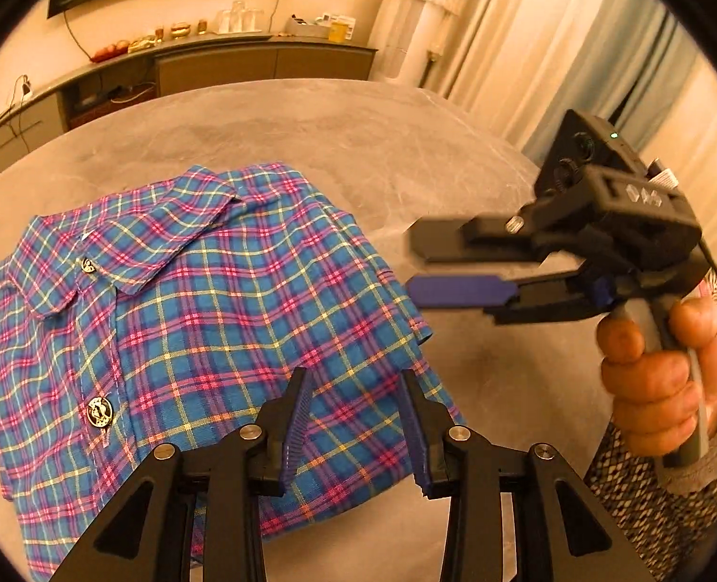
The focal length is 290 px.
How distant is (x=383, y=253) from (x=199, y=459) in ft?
0.591

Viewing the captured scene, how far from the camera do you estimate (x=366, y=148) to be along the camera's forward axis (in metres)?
0.304

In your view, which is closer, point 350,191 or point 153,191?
point 153,191

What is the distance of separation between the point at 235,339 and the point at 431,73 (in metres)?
2.043

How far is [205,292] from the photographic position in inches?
5.68

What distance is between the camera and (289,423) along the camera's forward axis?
7.8cm

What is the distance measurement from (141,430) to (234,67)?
4.770 ft

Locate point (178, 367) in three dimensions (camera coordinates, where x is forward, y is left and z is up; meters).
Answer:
(0.114, 0.082, -0.034)

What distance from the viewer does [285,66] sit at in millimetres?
1097

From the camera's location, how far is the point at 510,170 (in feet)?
1.321

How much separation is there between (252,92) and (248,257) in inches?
13.33

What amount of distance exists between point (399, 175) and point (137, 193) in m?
0.243

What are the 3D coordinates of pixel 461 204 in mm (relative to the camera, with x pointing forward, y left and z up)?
(288, -107, 91)

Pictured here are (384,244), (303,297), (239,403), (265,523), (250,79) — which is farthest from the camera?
(250,79)

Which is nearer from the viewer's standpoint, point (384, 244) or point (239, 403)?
point (239, 403)

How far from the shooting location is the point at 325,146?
0.286 m

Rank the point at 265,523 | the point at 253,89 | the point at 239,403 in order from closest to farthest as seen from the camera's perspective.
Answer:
the point at 265,523
the point at 239,403
the point at 253,89

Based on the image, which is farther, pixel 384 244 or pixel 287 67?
pixel 287 67

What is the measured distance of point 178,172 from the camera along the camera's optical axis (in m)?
0.213

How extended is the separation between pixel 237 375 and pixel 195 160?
214mm

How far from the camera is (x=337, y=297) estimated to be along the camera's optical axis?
0.506 ft

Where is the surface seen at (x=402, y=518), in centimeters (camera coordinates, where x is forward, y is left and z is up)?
(11.8, -2.4, -11.6)

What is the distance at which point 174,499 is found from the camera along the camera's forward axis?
0.047m
